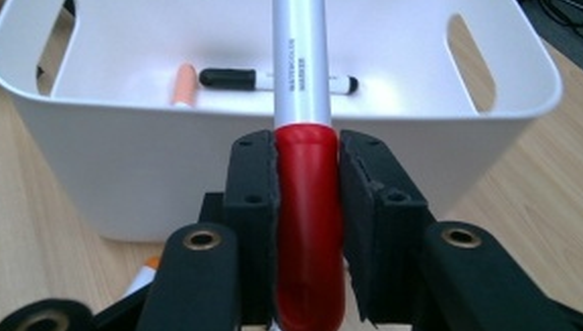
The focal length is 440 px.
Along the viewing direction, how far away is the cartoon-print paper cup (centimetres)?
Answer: No cartoon-print paper cup in view, so I can't say.
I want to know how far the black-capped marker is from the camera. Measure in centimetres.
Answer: around 36.1cm
